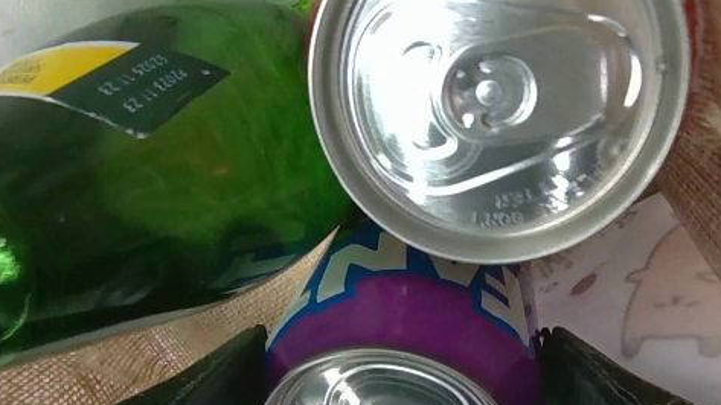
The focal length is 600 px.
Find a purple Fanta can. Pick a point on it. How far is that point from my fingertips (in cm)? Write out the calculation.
Where the fingertips would meet: at (404, 347), depth: about 14.9 cm
Purple Fanta can: at (383, 294), depth: about 11.5 cm
Ahead = object depth - fingertip depth = 11.5 - 14.9 = -3.4 cm
Right of the fingertips: about -0.4 cm
Down from the fingertips: about -1.4 cm
Straight-line distance = sqrt(ahead^2 + right^2 + down^2) = sqrt((-3.4)^2 + (-0.4)^2 + (-1.4)^2) = 3.7 cm
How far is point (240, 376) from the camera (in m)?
0.12
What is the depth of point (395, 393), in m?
0.11
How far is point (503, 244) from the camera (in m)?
0.09
